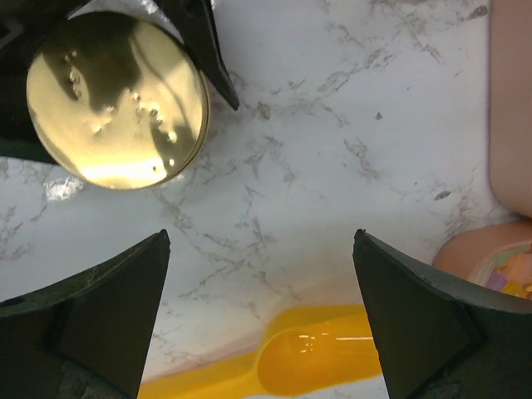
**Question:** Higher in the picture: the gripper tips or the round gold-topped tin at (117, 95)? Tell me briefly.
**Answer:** In the picture, the round gold-topped tin at (117, 95) appears higher than the gripper tips.

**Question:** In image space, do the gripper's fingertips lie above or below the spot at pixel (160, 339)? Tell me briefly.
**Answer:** In the image, the gripper's fingertips are above the spot at pixel (160, 339).

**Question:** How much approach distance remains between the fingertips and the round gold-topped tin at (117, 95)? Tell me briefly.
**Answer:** Estimated 5.4 cm.

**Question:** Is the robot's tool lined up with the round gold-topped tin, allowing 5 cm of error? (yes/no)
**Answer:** no

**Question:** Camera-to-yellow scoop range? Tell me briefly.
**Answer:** I'd say 25.0 cm.

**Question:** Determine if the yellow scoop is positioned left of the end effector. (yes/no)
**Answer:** no

